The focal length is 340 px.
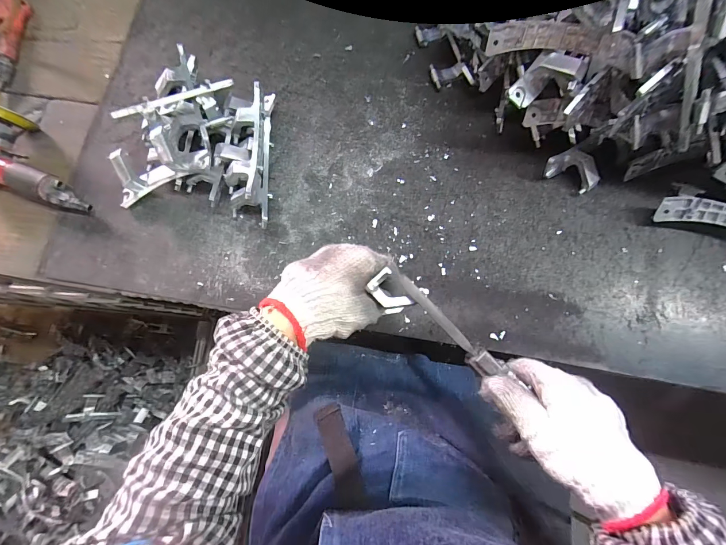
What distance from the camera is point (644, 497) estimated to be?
247 millimetres

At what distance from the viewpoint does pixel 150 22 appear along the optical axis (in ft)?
1.738

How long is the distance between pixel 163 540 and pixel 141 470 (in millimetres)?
51

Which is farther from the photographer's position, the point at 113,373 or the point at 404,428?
the point at 113,373

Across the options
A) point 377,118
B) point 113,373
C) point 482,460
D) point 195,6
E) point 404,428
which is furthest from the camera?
point 113,373

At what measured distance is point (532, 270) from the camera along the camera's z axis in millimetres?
430

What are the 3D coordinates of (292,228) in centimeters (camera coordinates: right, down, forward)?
(-9.5, -5.9, 45.3)

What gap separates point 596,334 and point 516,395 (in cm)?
19.4

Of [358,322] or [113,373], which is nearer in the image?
[358,322]

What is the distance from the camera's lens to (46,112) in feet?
1.667

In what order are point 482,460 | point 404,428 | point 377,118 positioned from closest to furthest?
1. point 482,460
2. point 404,428
3. point 377,118

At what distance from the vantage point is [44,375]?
0.856m

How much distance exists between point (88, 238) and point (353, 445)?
17.48 inches

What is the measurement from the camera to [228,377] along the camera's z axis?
10.45 inches

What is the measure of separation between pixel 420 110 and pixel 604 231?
0.294 meters

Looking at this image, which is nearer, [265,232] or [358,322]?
[358,322]

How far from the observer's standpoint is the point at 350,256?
0.318 metres

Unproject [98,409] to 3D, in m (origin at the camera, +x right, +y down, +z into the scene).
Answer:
(-0.597, 0.309, 0.766)

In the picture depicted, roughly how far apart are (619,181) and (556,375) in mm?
299

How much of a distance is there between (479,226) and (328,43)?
0.361 meters

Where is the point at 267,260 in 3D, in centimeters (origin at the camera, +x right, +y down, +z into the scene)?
(-12.5, -1.6, 44.8)

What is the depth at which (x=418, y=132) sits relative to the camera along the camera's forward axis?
18.77 inches

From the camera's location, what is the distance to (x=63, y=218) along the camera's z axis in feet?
1.492
